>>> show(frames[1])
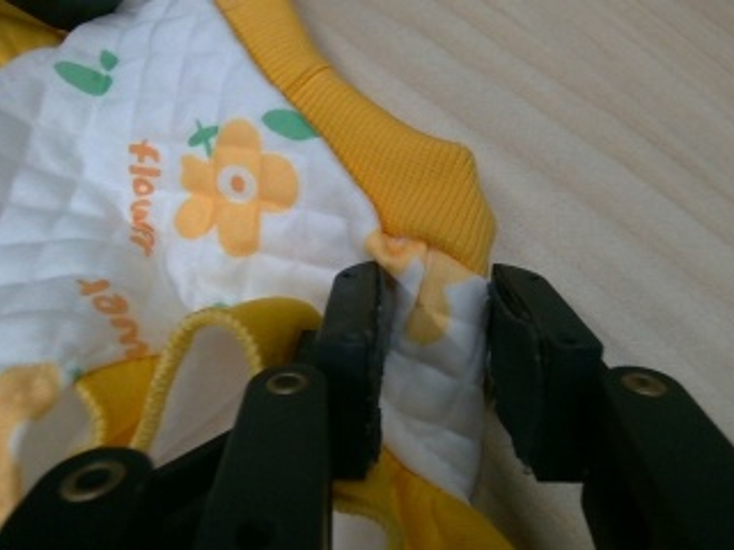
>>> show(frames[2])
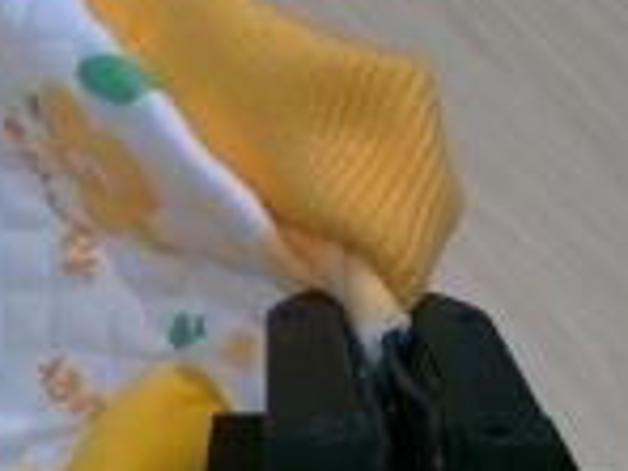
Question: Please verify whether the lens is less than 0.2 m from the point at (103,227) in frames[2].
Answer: yes

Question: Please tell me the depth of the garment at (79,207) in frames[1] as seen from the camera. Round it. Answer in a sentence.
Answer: I'd say 0.12 m.

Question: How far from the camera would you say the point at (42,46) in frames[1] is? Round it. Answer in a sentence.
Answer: The camera is 0.13 m from the point at (42,46) in frames[1].

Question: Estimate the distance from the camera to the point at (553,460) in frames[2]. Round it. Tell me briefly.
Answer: Somewhere near 0.07 m.

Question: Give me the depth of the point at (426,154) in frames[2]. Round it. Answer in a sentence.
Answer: It's roughly 0.10 m from the lens.

